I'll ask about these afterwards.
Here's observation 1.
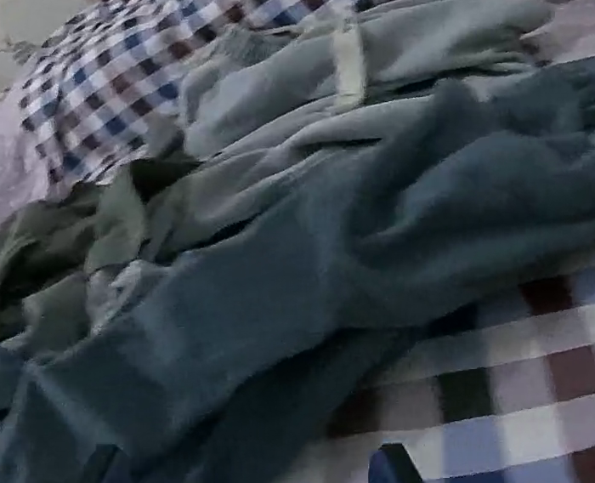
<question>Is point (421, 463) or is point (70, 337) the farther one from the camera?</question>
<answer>point (70, 337)</answer>
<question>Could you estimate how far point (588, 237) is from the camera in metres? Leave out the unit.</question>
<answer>0.221</answer>
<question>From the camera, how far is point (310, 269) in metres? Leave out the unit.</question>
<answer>0.199</answer>
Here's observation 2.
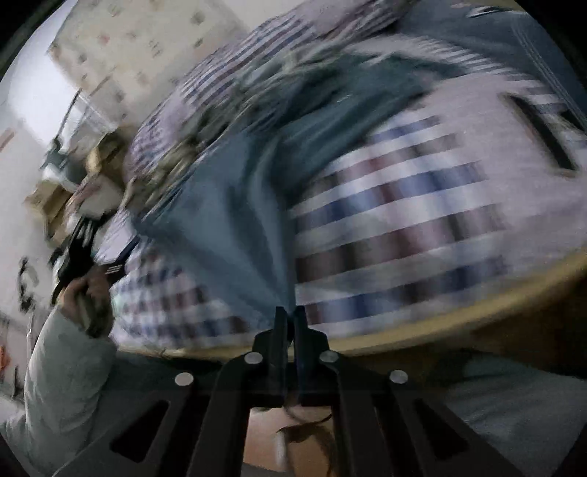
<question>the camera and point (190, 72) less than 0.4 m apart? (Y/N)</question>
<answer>N</answer>
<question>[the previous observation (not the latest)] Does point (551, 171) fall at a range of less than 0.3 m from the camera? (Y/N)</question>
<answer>Y</answer>
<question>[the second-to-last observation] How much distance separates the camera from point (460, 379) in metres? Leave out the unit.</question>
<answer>0.214</answer>
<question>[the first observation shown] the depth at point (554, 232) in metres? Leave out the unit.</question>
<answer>0.216</answer>
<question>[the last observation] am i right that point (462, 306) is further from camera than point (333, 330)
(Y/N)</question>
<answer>N</answer>
